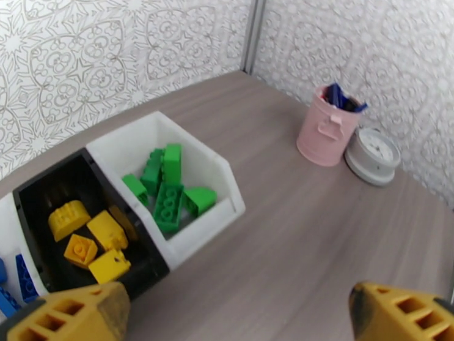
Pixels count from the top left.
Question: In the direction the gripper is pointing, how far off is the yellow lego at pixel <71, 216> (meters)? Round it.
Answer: 0.16 meters

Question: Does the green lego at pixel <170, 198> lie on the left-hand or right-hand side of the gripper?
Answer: left

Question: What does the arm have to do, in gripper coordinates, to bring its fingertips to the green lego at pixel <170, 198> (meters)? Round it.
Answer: left: 0.08 meters, then down: 0.08 meters, then forward: 0.21 meters

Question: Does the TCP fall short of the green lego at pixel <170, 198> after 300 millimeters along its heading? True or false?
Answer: false

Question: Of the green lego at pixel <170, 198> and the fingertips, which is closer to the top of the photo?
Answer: the green lego at pixel <170, 198>

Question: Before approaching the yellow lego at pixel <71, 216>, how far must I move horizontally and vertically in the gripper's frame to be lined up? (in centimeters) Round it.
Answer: left: 21 centimeters, then down: 8 centimeters

